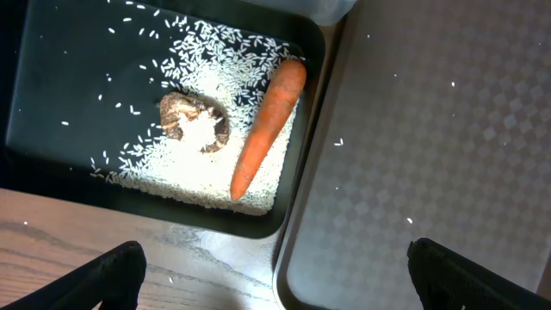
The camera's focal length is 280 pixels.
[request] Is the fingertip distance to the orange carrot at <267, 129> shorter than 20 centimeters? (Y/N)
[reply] Y
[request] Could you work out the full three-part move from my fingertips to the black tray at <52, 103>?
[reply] left by 20.3 centimeters / up by 0.4 centimeters / forward by 17.3 centimeters
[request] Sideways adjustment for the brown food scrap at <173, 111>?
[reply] left by 8.7 centimeters
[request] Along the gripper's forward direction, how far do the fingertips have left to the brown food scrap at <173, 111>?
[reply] around 15.5 centimeters
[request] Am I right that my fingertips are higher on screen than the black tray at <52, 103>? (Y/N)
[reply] N
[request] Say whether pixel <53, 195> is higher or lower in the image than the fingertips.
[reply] higher
